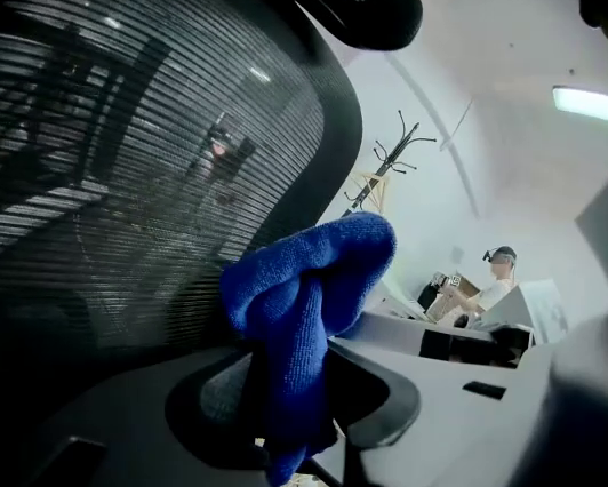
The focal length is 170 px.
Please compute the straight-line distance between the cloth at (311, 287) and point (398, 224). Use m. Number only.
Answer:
1.71
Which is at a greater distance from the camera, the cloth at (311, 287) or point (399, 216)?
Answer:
point (399, 216)
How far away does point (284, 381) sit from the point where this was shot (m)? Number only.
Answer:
0.07
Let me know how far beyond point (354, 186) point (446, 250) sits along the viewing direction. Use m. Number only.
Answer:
0.73
